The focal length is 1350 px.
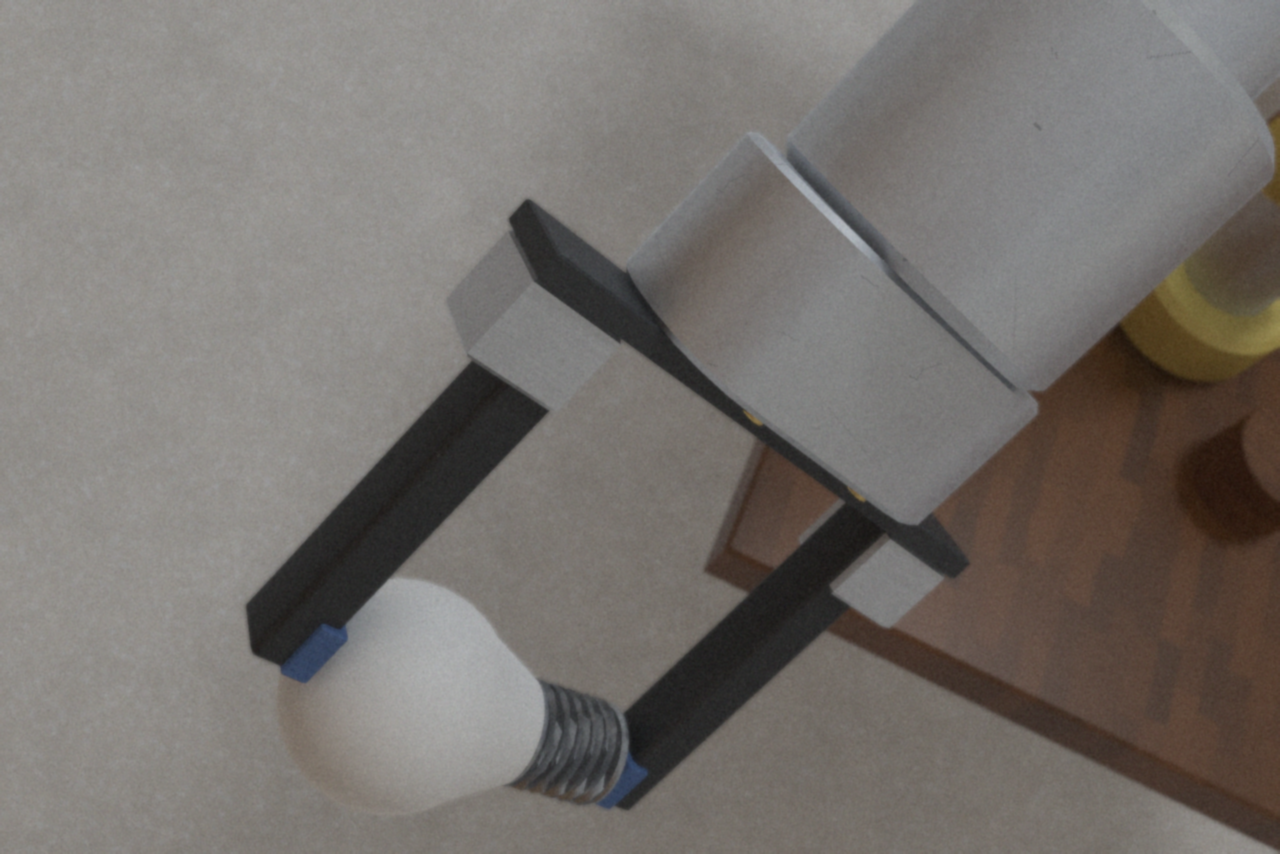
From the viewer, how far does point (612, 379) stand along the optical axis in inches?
52.75

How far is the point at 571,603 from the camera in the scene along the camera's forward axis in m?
1.237

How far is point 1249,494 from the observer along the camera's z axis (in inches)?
21.84

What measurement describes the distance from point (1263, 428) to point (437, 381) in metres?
0.860

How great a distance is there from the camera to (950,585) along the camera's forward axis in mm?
531

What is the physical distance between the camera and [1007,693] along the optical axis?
524 millimetres

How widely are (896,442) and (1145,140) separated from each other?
0.071 m

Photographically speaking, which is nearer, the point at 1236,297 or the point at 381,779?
the point at 381,779

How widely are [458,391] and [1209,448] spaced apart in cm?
42.7

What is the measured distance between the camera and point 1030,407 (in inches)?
10.53

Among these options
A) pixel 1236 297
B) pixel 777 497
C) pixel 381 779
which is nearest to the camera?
pixel 381 779

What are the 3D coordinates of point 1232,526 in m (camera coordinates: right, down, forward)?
(0.252, 0.042, 0.573)

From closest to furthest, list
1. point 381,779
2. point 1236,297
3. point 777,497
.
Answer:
point 381,779
point 777,497
point 1236,297

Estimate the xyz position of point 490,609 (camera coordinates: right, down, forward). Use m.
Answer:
(-0.135, 0.164, 1.215)

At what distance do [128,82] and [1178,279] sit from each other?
42.85 inches

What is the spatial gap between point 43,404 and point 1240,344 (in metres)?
0.989

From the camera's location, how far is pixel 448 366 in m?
1.299

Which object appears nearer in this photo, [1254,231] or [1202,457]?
[1254,231]

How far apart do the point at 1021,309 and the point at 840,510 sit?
0.087 metres

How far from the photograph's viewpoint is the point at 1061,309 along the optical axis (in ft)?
0.780

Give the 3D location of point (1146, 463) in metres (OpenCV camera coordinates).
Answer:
(0.217, 0.016, 0.579)

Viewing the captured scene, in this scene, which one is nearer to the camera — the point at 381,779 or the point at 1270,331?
the point at 381,779

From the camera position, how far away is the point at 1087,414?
1.907 ft
